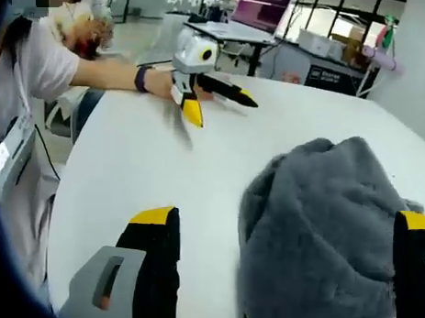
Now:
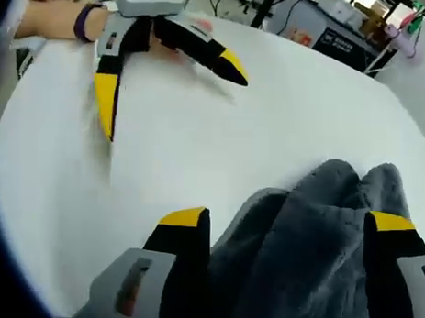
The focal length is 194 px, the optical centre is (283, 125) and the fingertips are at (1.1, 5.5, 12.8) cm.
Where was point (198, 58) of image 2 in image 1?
[227, 95]
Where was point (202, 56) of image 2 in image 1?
[229, 94]
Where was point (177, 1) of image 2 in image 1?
[210, 64]
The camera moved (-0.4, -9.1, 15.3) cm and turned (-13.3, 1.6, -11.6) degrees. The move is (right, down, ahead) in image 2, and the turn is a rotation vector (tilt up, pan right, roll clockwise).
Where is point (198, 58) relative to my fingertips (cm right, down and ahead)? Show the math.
Same point in image 1: (227, 95)
Lens distortion: too large to triangulate
Depth by eye ≈ 20.0 cm
Right of the camera ≈ -9.9 cm
Down from the camera ≈ -7.8 cm
From the fingertips = (right, down, depth) − fingertips = (-9.9, -7.8, 20.0) − (1.1, 5.5, 12.8) = (-11.0, -13.3, 7.2) cm
Is that point where the fingertips would close? no
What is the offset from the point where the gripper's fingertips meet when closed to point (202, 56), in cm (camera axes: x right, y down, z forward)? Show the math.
Same point in image 1: (229, 94)
Lens distortion: too large to triangulate
Depth by eye ≈ 19.8 cm
Right of the camera ≈ -9.3 cm
Down from the camera ≈ -7.9 cm
From the fingertips = (right, down, depth) − fingertips = (-9.3, -7.9, 19.8) − (1.1, 5.5, 12.8) = (-10.4, -13.4, 7.0) cm
Is that point where the fingertips would close? no
